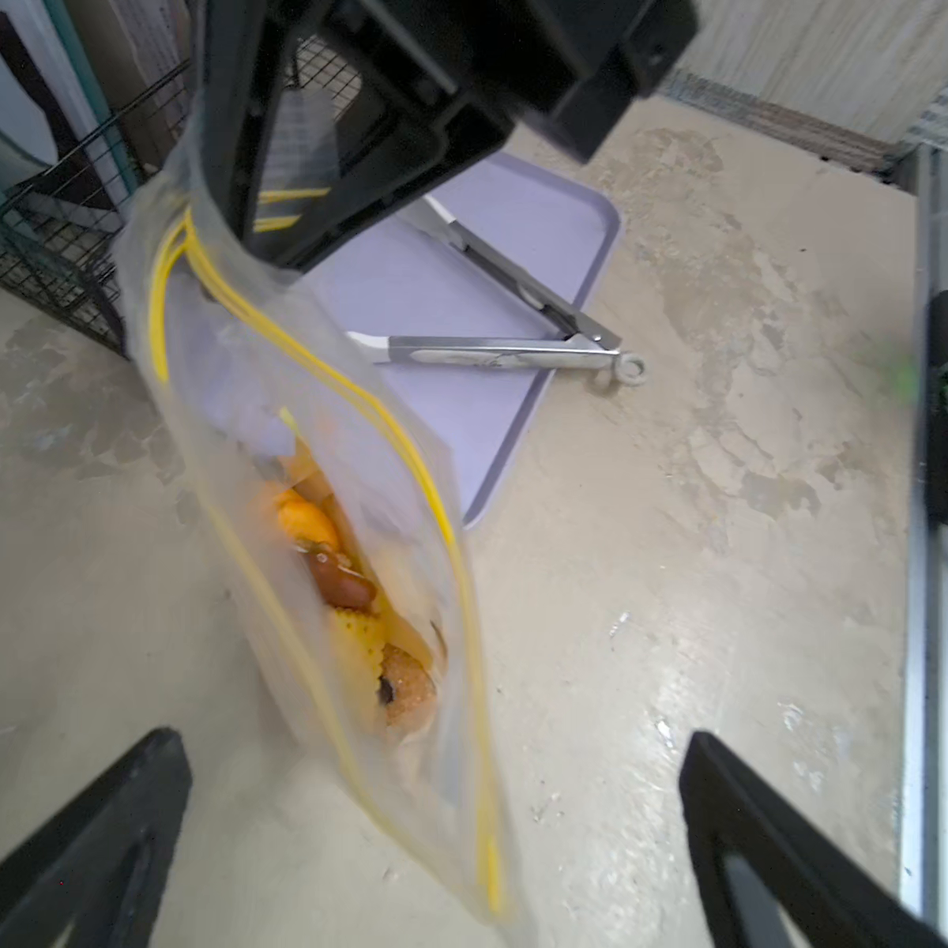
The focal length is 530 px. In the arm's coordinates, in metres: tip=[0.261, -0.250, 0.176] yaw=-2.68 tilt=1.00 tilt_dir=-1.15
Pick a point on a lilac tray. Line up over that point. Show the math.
Lilac tray: pixel (395, 284)
Going straight down, the gripper lands at: (416, 781)
Error right in the picture ≈ -0.020 m
Error up in the picture ≈ 0.275 m
Picture right, in the arm's axes = (cos(yaw), sin(yaw)) = (cos(-2.68), sin(-2.68)) = (-0.895, -0.445)
Picture up, in the arm's axes = (-sin(yaw), cos(yaw)) = (0.445, -0.895)
Move = error right * picture right + error up * picture up = -0.020 * (-0.895, -0.445) + 0.275 * (0.445, -0.895) = (0.140, -0.237) m
New position = tip + move = (0.261, -0.250) + (0.140, -0.237) = (0.401, -0.487) m
Length of the move = sqrt(0.140^2 + (-0.237)^2) = 0.275 m
Lined up to begin with (within 0.02 m)? 0.275 >= 0.02, so no
